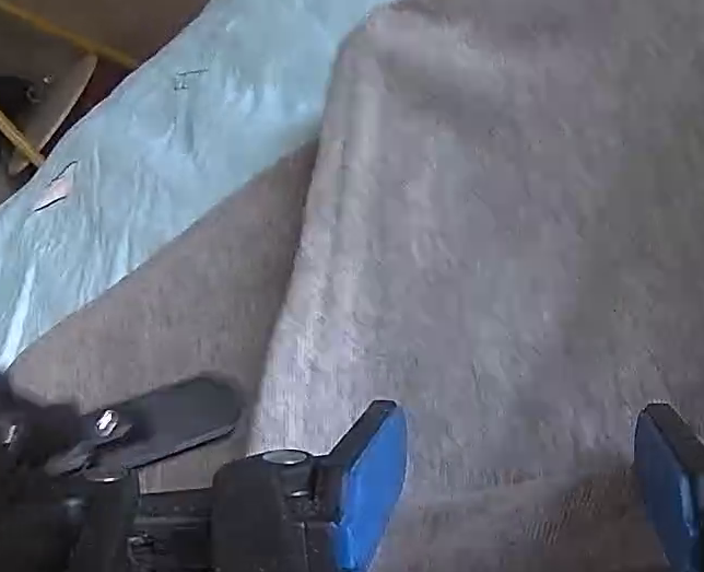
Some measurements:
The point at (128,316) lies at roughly 16.0 inches from the camera.
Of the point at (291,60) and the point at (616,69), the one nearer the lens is the point at (616,69).
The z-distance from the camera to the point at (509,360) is 8.4 inches.
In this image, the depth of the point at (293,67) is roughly 18.4 inches.
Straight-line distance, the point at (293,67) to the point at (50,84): 74.8 inches.
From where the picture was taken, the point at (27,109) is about 83.1 inches away.
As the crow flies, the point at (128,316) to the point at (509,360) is 9.8 inches.
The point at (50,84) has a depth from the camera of 83.9 inches.
